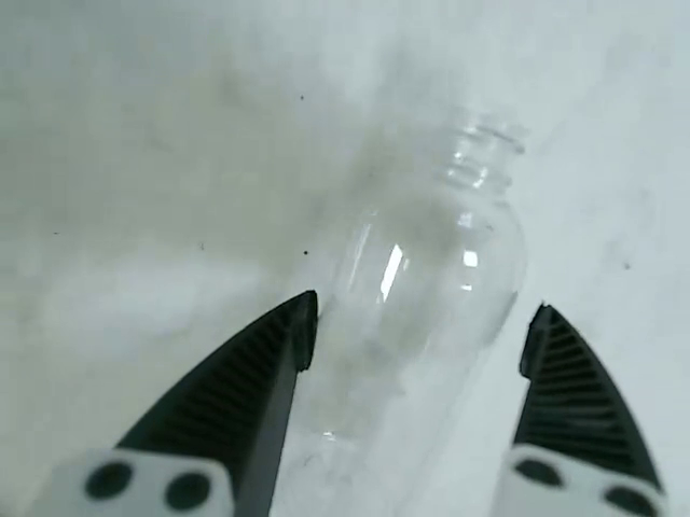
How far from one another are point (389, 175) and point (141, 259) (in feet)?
0.238

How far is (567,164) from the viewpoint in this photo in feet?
0.452

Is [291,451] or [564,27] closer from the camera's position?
[564,27]

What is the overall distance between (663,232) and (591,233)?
2.3 centimetres

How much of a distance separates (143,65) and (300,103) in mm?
39

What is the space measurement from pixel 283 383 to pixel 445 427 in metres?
0.079

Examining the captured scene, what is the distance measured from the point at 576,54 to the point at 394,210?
0.204ft

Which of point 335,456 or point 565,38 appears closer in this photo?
point 565,38

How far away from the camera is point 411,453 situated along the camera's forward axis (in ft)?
0.550

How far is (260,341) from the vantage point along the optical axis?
0.372ft

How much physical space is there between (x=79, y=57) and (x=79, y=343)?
0.078 metres

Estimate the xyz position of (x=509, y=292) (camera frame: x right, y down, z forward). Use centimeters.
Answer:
(4.7, 1.0, 15.0)

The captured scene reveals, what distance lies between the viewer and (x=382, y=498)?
6.80 inches

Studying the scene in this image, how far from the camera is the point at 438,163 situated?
0.134 metres

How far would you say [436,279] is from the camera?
14.6cm

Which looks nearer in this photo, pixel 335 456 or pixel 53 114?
pixel 53 114

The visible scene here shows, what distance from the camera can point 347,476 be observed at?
16.8cm

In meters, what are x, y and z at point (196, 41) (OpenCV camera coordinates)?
(-0.039, -0.053, 0.119)

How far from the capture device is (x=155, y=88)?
121mm

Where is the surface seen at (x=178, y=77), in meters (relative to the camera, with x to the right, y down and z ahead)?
(-0.044, -0.045, 0.121)

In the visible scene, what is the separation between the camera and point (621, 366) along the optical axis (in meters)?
0.163
